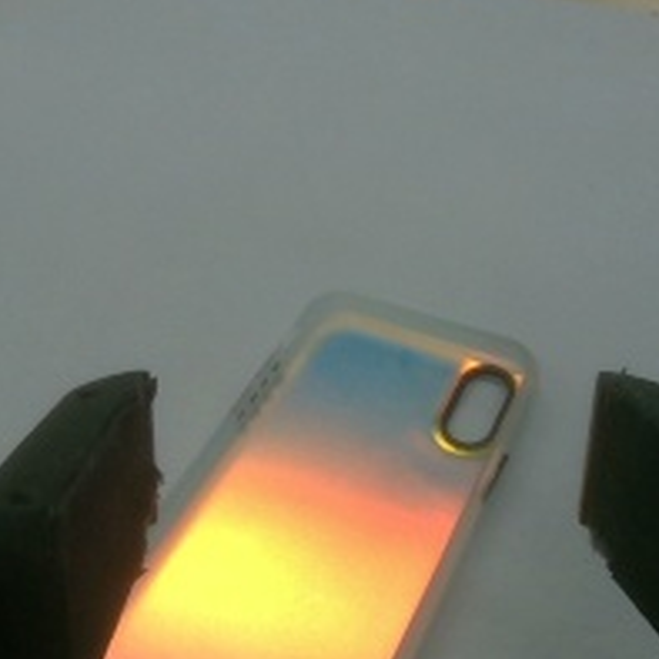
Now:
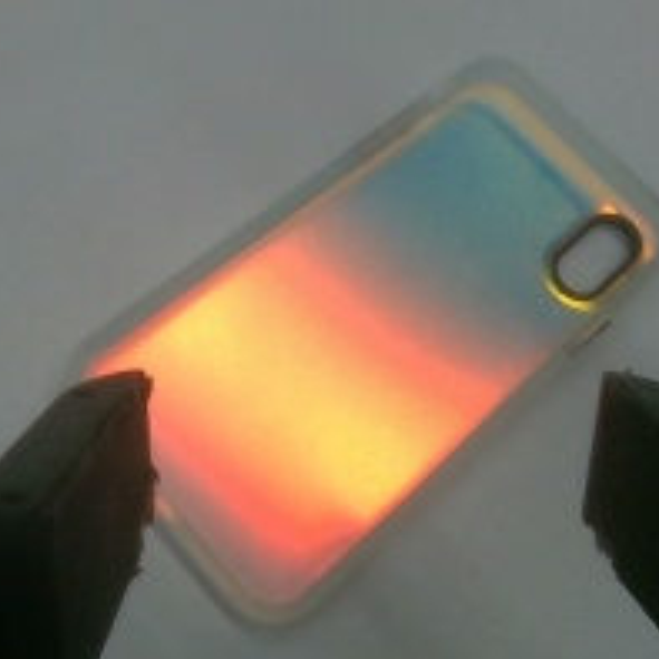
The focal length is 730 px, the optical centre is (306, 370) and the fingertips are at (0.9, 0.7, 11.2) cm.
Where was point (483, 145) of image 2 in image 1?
[345, 360]
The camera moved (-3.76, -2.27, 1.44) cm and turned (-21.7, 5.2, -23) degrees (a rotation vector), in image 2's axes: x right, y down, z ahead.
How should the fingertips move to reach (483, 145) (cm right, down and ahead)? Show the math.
Match in image 1: (345, 360)
Lens distortion: small
Corrected for the turn = (345, 360) rotated by (21.7, -5.2, 23) degrees = (339, 80)
Parallax in x = 339 - 483 = -144 px
Pixels from centre = 339 - 306 = 33 px
Depth = (focal length · move right - pixels from centre · move ahead) / parallax = (730 · (-3.76) - 33 · 1.44) / (-144) = (-2744.8 - 47.52) / (-144) = -2792.32 / (-144) = 19.4 cm
Right of the camera = (x - centre x) · depth / focal length = (483 - 306) · 19.4 / 730 = 4.7 cm
Down from the camera = (y - centre y) · depth / focal length = (145 - 370) · 19.4 / 730 = -6.0 cm
Offset = (right, down, depth) - fingertips = (4.7, -6.0, 19.4) - (0.9, 0.7, 11.2) = (3.8, -6.7, 8.2) cm
Would closing now pinch that exact spot? no
